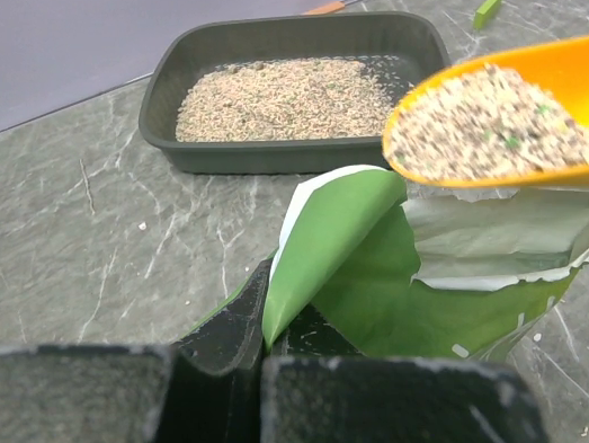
- Which lies at a shorter distance from the camera: point (x=540, y=17) or point (x=261, y=203)?
- Point (x=261, y=203).
- Which lies at a shorter distance from the camera: point (x=433, y=112) or point (x=224, y=244)?
- Point (x=433, y=112).
- Which lies at a shorter distance from the camera: point (x=510, y=186) or point (x=189, y=165)?
- Point (x=510, y=186).
- Determine whether point (x=458, y=126) is located at a distance greater than 83 mm from the camera. (Y/N)
- Y.
- How far is point (x=261, y=203) away from point (x=224, y=244)? A rough figure will do.
- 63 mm.
